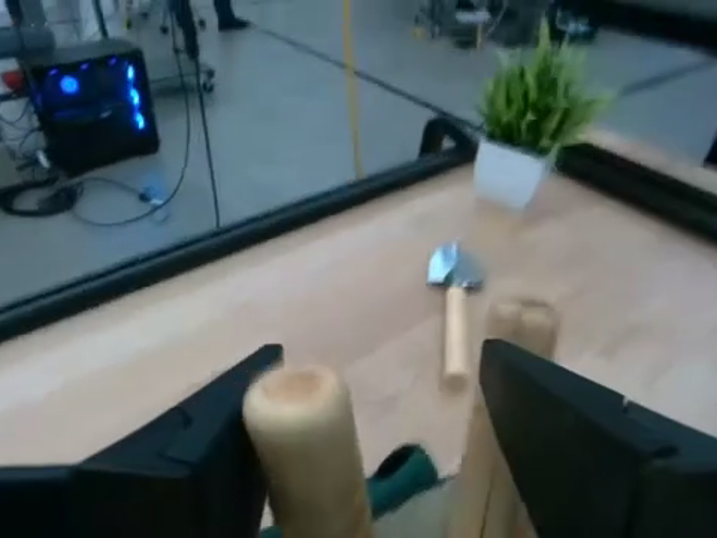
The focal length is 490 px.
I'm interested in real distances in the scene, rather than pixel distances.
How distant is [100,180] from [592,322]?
7.375 ft

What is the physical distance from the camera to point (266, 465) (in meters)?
0.072

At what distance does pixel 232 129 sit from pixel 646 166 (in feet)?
7.791

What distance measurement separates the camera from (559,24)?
0.922 meters

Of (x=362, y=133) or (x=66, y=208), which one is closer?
(x=66, y=208)

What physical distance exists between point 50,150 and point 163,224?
71.1cm

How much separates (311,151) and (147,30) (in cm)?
229.3

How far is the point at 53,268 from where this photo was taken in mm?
1650

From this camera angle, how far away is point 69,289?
0.354 metres

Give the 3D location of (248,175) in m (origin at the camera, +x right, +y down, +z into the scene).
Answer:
(-0.515, -0.435, 2.240)

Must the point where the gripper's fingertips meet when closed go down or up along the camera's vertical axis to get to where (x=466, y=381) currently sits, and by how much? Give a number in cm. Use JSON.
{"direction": "down", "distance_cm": 5.8}

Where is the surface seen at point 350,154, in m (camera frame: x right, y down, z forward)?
(-0.045, -0.582, 2.475)

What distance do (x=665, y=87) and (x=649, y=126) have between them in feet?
2.594

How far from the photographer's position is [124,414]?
11.64 inches

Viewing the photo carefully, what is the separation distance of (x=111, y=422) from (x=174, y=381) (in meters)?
0.045

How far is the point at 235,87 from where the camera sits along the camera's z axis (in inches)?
122.12

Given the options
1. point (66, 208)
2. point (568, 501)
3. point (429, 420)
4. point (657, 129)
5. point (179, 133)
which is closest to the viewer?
point (568, 501)

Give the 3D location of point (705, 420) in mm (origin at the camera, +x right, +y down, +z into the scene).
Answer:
(230, 101, 329)

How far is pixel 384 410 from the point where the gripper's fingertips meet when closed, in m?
0.219

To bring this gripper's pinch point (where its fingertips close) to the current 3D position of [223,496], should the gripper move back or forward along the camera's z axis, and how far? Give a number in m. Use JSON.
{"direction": "back", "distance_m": 0.044}

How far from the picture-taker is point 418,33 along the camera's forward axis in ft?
14.355

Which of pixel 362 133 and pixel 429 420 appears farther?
pixel 362 133

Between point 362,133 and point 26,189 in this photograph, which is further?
point 362,133

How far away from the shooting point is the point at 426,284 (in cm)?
41.6

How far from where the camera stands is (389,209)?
19.72 inches

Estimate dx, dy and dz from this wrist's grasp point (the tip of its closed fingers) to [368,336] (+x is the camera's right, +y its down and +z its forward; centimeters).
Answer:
(0.2, 3.1, 25.4)

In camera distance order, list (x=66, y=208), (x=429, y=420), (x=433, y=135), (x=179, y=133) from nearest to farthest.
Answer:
(x=429, y=420) → (x=433, y=135) → (x=66, y=208) → (x=179, y=133)
